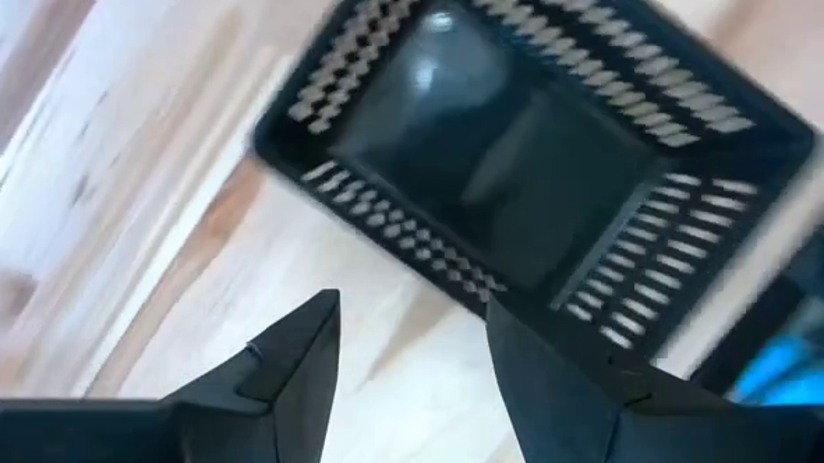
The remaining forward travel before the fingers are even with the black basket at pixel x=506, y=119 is 11.0 centimeters.
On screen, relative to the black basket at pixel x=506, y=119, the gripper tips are lower.
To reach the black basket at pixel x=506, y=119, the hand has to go right.
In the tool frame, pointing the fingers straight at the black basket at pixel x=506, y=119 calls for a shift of 4.6 centimeters to the right and 3.5 centimeters up.
